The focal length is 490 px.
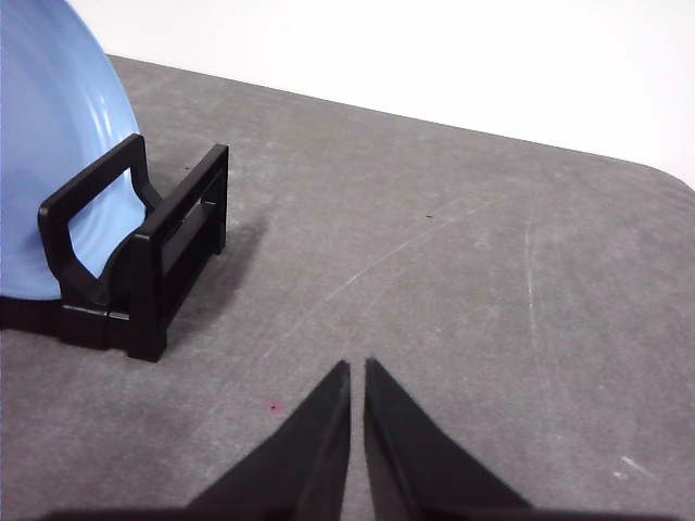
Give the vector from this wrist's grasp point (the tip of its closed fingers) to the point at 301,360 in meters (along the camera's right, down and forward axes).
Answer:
(-0.032, 0.029, 0.158)

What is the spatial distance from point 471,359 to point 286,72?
20.77 inches

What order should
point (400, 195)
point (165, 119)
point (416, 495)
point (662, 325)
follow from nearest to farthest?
1. point (416, 495)
2. point (662, 325)
3. point (400, 195)
4. point (165, 119)

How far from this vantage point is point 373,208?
1.480ft

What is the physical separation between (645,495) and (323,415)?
0.236 m

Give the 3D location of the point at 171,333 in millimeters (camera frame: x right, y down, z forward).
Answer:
(-106, 43, 281)

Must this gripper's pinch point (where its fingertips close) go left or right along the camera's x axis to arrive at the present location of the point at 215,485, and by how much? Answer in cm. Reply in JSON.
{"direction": "left", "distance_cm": 2.1}

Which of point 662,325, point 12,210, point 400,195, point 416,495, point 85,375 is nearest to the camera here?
point 416,495

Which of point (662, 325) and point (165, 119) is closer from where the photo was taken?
point (662, 325)

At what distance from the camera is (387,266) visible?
1.238ft

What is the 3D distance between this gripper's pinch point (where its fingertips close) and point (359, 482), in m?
0.125

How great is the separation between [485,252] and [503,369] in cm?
14.1

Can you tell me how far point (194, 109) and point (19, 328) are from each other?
0.382 meters

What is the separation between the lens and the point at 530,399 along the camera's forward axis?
11.32 inches

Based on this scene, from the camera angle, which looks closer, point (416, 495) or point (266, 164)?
point (416, 495)

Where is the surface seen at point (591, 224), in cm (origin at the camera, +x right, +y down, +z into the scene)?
(24.5, -3.6, 51.2)

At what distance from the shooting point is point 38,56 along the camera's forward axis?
305 mm

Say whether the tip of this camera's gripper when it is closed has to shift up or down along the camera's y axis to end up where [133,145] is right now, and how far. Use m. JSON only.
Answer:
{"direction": "up", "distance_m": 0.099}

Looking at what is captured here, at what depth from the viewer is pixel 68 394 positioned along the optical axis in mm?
236

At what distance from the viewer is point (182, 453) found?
222 mm

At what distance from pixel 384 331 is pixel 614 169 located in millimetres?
526

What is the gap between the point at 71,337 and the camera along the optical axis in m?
0.259

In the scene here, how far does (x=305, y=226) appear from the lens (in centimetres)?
40.4

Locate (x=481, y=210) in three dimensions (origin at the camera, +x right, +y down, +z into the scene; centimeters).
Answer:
(12.6, -4.9, 49.1)

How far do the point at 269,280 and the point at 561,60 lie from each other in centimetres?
52.5

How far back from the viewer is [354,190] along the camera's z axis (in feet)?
1.564

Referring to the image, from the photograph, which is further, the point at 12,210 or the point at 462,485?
the point at 12,210
